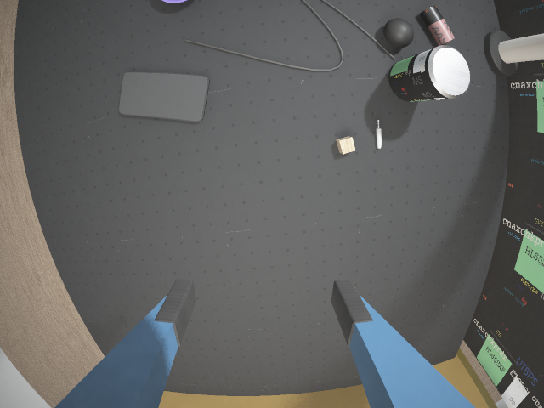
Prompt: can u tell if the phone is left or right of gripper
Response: Left

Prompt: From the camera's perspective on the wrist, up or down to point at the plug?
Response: Up

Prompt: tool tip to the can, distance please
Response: Approx. 283 mm

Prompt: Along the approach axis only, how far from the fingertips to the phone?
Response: Approx. 273 mm

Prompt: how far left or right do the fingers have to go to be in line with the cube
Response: 115 mm right

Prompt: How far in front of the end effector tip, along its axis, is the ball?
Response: Approx. 221 mm

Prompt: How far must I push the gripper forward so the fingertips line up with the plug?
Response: Approx. 266 mm

